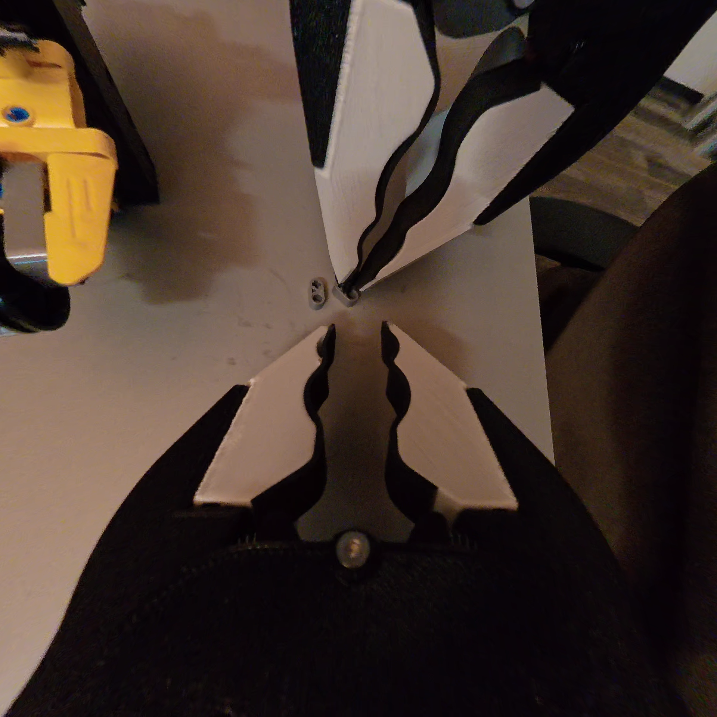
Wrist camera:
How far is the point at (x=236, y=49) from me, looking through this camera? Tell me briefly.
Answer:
I'd say 20.7 centimetres.
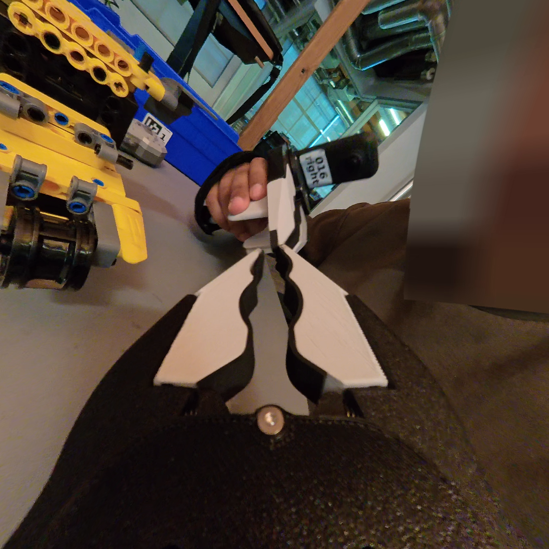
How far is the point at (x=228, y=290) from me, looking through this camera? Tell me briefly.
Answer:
I'd say 9.8 centimetres.
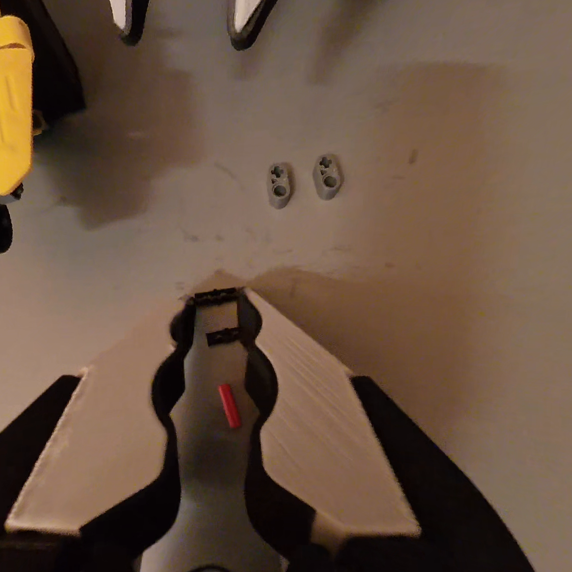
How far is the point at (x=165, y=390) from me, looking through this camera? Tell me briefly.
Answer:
I'd say 9.1 centimetres.
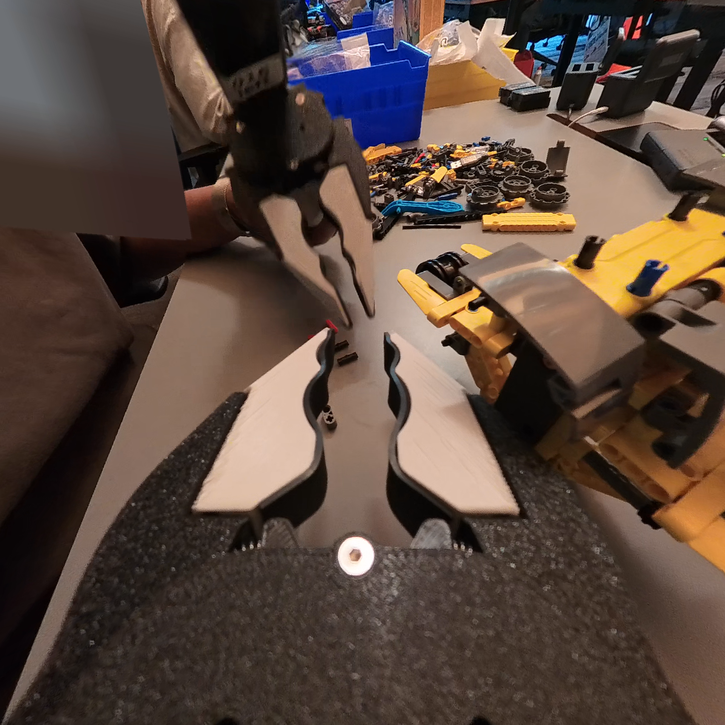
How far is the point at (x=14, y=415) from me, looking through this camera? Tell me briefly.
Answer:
I'd say 18.3 centimetres.
